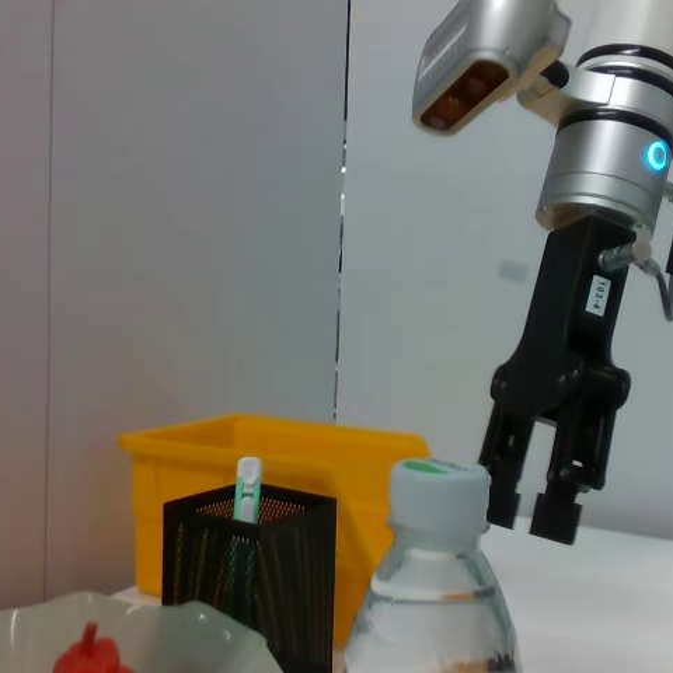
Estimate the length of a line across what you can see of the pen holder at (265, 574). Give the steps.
Real size: about 9.7 cm
Edge pixels: (163, 576), (334, 580)
Apparent size = sqrt((334 - 163)^2 + (580 - 576)^2) = 171 px
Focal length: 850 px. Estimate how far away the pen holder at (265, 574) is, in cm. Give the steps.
Distance = focal length * real size / apparent size = 850 * 9.7 / 171 = 48.2 cm
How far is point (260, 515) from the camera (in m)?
0.530
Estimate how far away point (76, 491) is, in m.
0.651
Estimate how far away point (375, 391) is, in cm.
97.2
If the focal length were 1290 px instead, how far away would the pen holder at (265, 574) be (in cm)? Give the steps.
Distance = focal length * real size / apparent size = 1290 * 9.7 / 171 = 73.2 cm
